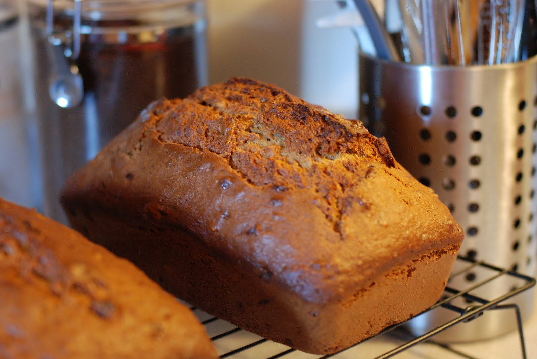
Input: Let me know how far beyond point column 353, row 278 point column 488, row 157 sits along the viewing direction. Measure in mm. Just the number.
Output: 116
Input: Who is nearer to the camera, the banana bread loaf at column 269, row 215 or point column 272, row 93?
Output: banana bread loaf at column 269, row 215
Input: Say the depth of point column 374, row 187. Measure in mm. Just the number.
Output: 415
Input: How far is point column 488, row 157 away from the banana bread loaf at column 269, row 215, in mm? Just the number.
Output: 169
